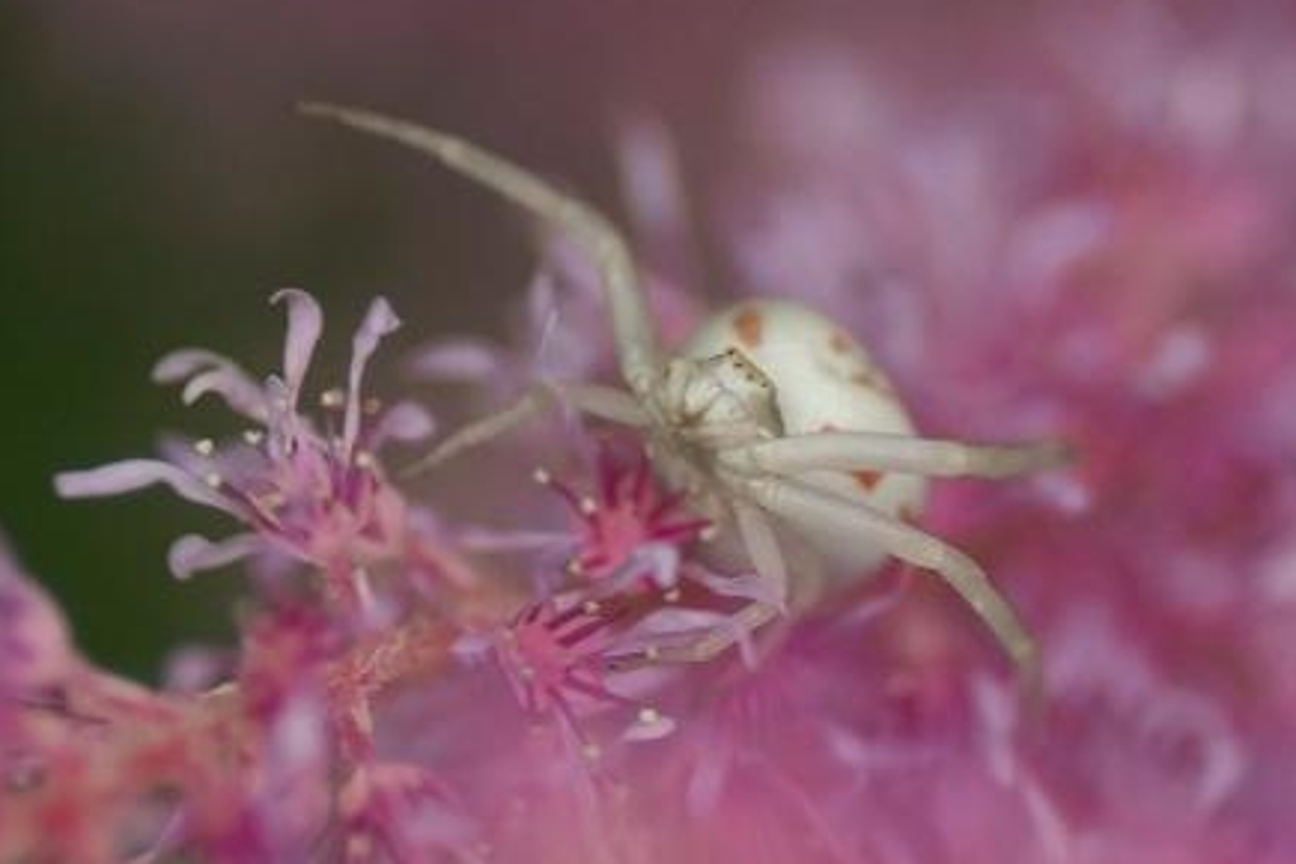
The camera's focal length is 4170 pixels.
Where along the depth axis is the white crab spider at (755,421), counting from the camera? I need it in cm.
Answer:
7.8
